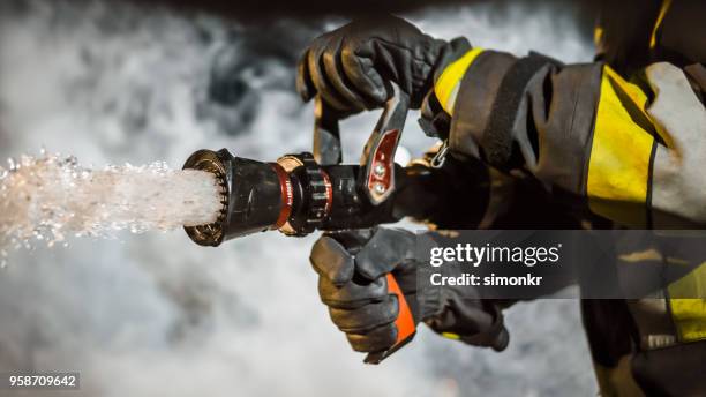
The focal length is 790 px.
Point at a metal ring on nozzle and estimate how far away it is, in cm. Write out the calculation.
Pixel: (222, 180)
Endpoints: (209, 150), (210, 245)
Apparent size = √((210 − 209)² + (245 − 150)²) = 95 px
True size ≈ 9.7 cm
Distance = focal length × true size ÷ apparent size = 790 × 9.7 ÷ 95 = 80.7 cm
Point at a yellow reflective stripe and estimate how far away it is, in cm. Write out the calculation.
Pixel: (618, 154)
Endpoints: (614, 70), (620, 222)
Apparent size = √((620 − 614)² + (222 − 70)²) = 152 px
True size ≈ 14.9 cm
Distance = focal length × true size ÷ apparent size = 790 × 14.9 ÷ 152 = 77.4 cm
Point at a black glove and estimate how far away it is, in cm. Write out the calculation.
Pixel: (377, 307)
Endpoints: (310, 259), (507, 335)
Apparent size = √((507 − 310)² + (335 − 259)²) = 211 px
True size ≈ 25.5 cm
Distance = focal length × true size ÷ apparent size = 790 × 25.5 ÷ 211 = 95.5 cm
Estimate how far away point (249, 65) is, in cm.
122.0
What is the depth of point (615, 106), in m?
0.789
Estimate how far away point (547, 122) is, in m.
0.793
